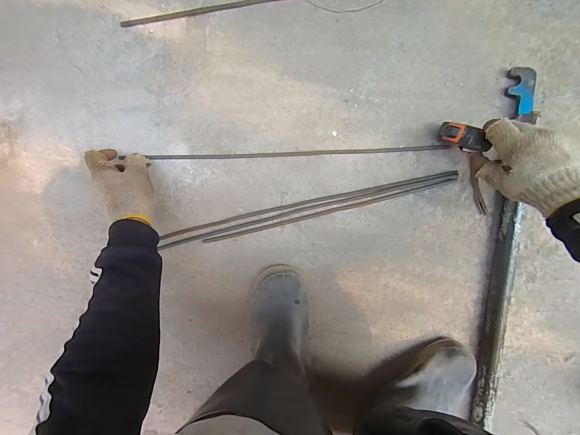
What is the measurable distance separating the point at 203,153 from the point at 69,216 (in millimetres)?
290

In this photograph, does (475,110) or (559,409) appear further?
(559,409)

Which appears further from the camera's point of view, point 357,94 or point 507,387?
point 507,387

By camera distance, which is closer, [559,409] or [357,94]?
[357,94]

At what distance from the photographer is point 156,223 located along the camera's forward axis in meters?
0.49

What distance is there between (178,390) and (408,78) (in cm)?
71.5

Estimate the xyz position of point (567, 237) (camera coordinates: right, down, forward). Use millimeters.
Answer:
(312, 22, 304)

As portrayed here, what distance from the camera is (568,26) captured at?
0.44 m

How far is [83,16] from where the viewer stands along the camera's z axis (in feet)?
1.54

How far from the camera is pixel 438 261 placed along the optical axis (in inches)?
19.11

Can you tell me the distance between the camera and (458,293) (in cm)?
49.5

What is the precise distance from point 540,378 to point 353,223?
0.47 m

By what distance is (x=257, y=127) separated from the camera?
1.534 feet

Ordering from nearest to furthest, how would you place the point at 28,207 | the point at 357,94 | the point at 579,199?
the point at 579,199 < the point at 357,94 < the point at 28,207

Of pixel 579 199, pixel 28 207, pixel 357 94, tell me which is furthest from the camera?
pixel 28 207

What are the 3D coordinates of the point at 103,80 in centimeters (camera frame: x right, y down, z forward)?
(-33.0, -24.3, 47.7)

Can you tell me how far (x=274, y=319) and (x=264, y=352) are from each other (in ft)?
0.17

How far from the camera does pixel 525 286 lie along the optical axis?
48.9cm

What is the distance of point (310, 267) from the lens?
19.31 inches

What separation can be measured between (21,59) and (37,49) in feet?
0.12

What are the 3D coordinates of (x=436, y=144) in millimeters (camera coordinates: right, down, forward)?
(253, -127, 466)

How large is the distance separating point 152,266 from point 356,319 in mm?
362

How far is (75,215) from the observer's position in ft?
1.67
